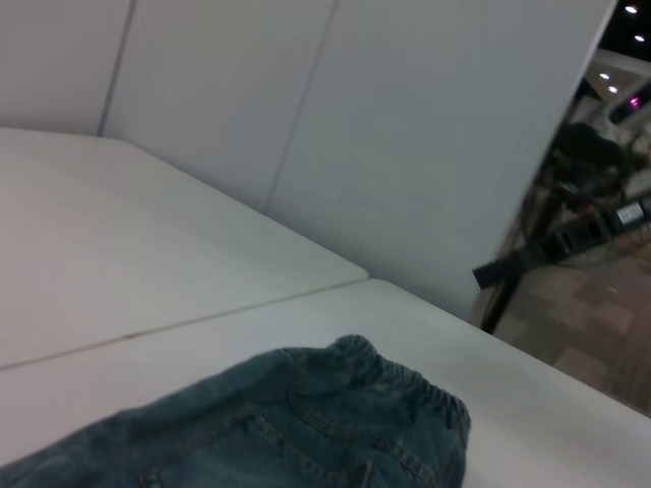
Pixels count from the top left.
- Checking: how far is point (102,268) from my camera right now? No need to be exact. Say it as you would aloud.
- Twenty-four inches
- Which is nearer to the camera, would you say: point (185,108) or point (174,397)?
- Point (174,397)
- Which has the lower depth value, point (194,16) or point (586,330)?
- Point (194,16)
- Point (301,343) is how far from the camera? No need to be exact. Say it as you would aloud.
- Twenty-four inches
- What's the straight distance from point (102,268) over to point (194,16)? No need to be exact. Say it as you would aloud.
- Twenty-four inches
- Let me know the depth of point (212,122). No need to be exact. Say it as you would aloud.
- Forty-two inches
